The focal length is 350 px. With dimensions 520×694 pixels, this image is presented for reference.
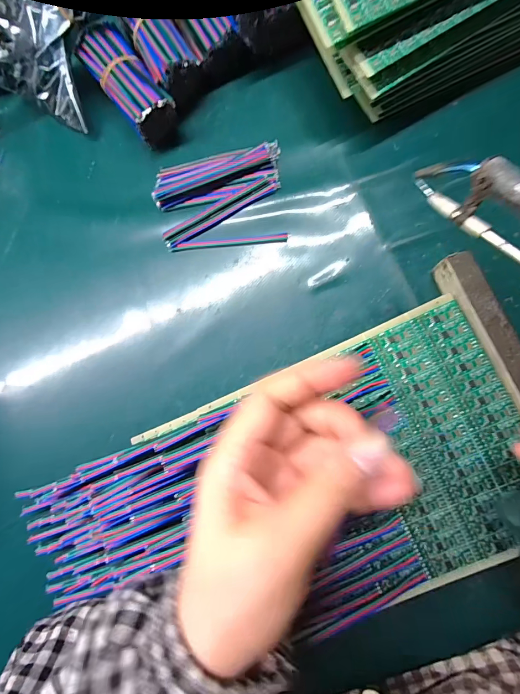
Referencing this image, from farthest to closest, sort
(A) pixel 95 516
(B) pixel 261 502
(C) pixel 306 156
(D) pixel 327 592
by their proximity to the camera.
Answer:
1. (C) pixel 306 156
2. (A) pixel 95 516
3. (D) pixel 327 592
4. (B) pixel 261 502

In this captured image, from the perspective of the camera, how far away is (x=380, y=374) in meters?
0.238

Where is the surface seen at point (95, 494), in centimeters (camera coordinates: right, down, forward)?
(-11.9, 10.7, 25.2)

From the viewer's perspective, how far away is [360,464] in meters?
0.147

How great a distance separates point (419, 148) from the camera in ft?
0.880

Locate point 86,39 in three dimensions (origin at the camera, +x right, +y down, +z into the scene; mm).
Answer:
(-138, -245, 276)

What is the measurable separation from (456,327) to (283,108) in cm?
22.3

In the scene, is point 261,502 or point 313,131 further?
point 313,131

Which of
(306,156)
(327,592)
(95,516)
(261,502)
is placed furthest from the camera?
(306,156)

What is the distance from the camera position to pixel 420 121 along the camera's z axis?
27.3 cm

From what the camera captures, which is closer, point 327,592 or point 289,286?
point 327,592

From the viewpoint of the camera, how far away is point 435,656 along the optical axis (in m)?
0.246

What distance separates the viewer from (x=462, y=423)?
8.92 inches

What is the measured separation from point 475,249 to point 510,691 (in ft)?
0.983

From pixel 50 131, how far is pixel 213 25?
0.170 m

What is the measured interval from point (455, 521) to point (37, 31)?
18.28 inches

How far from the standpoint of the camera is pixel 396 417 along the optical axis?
23.3cm

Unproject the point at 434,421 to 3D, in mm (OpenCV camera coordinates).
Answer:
(116, 49, 229)

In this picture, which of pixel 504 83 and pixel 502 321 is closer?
pixel 502 321

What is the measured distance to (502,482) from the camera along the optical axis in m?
0.220

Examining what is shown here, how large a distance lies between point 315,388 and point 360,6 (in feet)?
0.763

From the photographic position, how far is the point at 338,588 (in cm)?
22.2

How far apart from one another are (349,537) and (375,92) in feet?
0.990
